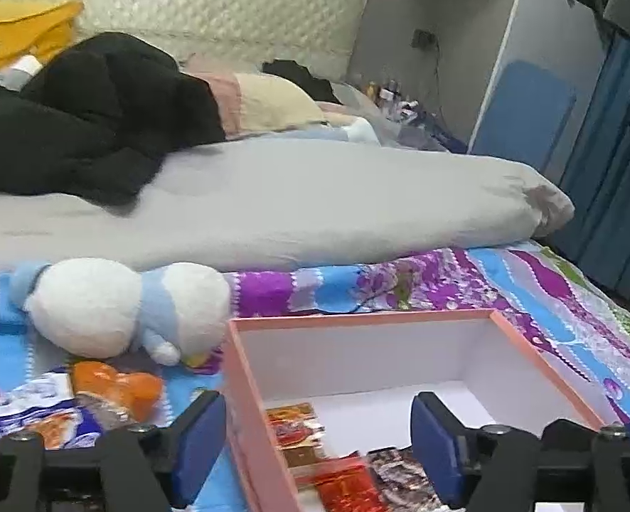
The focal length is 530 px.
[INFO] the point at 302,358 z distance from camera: 562 mm
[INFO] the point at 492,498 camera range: 74 mm
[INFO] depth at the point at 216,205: 857 mm
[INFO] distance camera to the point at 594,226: 2390 mm
